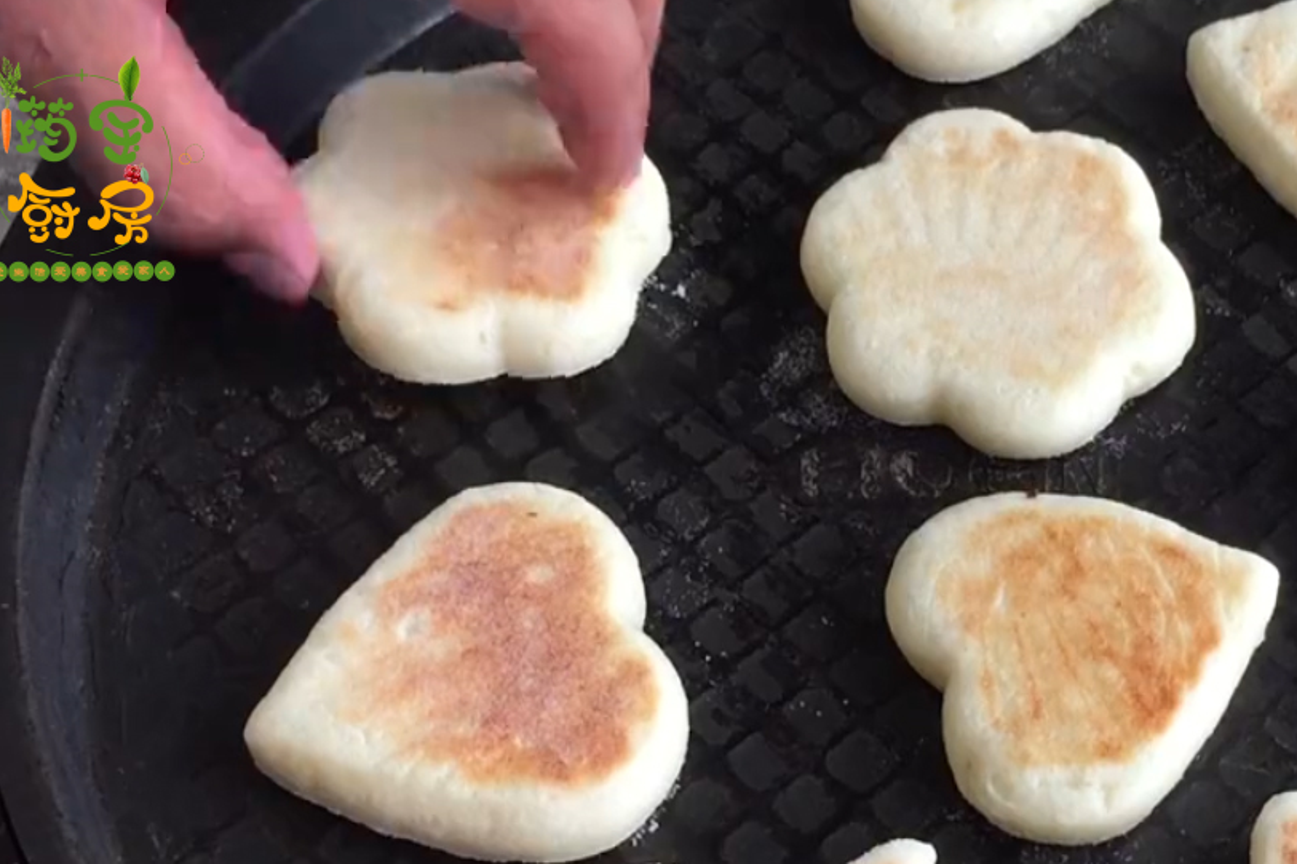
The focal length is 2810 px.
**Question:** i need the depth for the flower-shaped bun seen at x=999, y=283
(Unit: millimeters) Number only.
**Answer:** 473

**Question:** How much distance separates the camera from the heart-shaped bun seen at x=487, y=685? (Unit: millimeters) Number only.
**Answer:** 434

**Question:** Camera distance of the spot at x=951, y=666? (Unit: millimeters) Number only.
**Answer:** 439

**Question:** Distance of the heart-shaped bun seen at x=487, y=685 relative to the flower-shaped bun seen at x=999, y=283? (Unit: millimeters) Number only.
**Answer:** 112

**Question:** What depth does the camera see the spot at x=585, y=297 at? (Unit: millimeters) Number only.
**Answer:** 469

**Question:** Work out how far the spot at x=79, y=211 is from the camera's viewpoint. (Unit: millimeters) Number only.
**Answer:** 465

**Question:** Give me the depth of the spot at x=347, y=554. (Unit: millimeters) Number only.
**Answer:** 461

